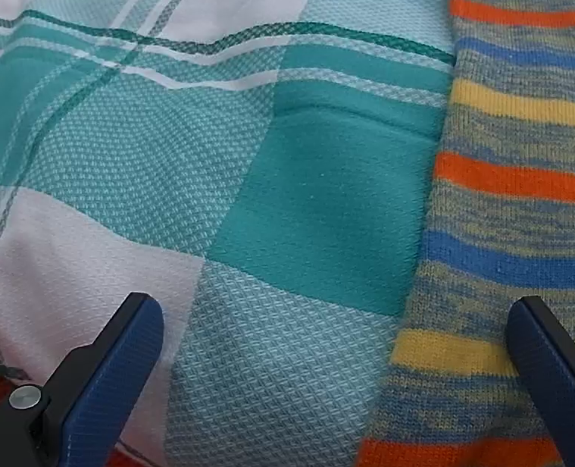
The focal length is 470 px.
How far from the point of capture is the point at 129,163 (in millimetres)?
147

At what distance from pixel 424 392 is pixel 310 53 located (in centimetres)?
11.9

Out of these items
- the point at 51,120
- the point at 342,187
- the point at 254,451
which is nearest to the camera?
the point at 254,451

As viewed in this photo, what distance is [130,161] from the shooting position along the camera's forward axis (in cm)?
14.8

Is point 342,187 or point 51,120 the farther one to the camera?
point 51,120

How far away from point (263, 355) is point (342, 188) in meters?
0.05

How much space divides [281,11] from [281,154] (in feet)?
0.23

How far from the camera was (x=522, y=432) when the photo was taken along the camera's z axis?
97mm

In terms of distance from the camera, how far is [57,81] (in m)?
0.17

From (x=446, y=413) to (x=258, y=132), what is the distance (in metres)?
0.10

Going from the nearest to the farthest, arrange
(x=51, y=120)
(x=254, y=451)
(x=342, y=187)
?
1. (x=254, y=451)
2. (x=342, y=187)
3. (x=51, y=120)

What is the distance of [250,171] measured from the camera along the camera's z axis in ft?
0.47

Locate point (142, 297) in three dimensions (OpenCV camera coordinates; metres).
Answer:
(-0.036, 0.016, 0.112)

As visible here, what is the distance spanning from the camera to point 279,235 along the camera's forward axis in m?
0.13

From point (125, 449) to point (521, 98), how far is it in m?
0.17

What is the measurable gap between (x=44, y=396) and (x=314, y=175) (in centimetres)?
9.5

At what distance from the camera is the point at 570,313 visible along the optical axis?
10.7 centimetres

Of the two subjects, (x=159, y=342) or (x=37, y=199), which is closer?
(x=159, y=342)

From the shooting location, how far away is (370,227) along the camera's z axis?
0.13 metres

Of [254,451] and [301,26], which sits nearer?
[254,451]

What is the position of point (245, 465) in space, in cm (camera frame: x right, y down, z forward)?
(-1.2, 6.2, 11.4)

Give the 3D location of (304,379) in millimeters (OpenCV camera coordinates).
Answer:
(4, 36, 112)

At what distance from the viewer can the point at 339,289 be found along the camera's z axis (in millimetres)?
121
